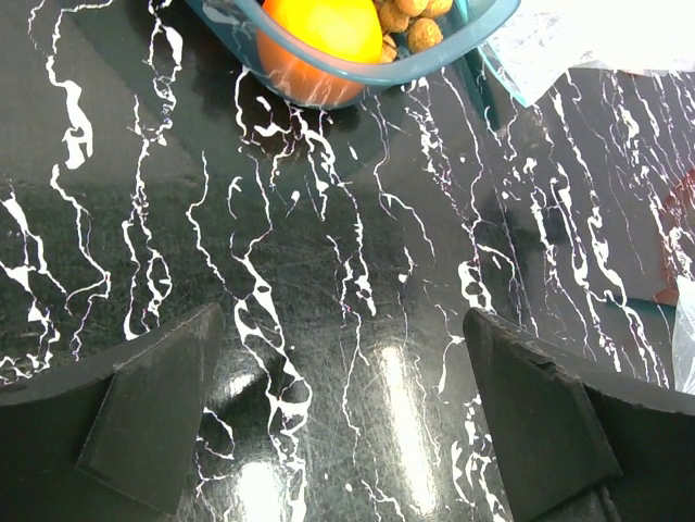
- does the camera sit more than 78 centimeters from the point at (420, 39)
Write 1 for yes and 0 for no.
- 0
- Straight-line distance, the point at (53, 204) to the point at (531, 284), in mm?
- 329 millimeters
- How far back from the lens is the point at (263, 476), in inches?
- 8.6 inches
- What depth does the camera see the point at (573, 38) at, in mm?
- 445 millimeters
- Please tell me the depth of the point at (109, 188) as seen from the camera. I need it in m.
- 0.225 meters
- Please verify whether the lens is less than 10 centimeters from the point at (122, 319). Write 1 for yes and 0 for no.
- 0
